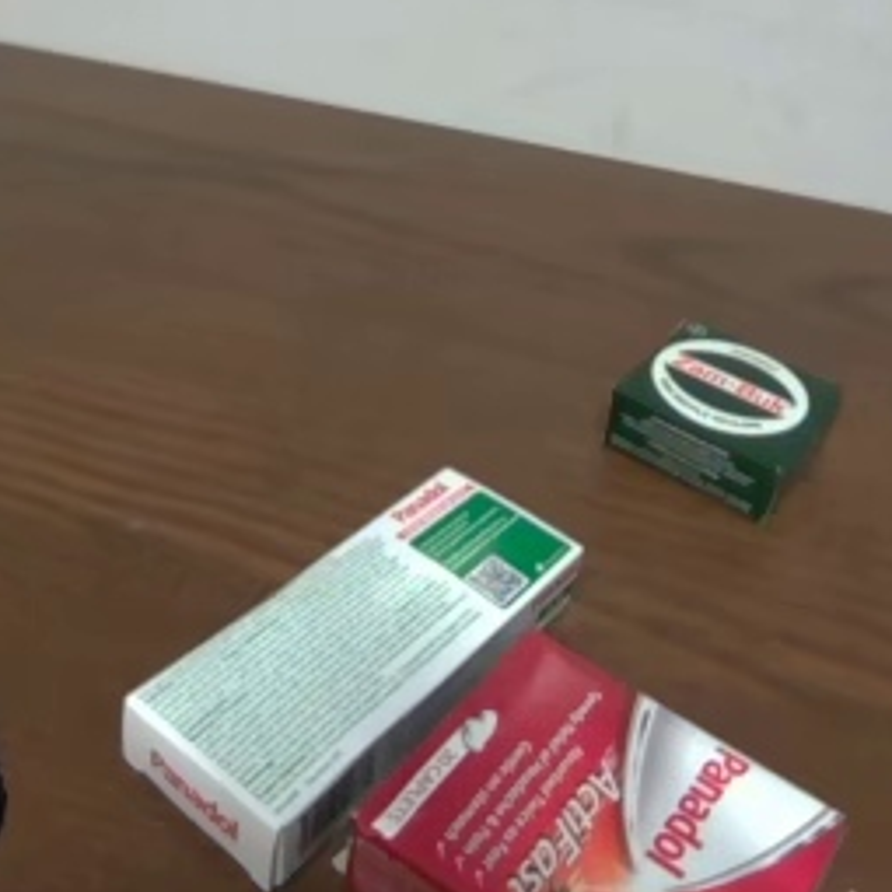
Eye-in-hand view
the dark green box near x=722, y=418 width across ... 7 centimeters
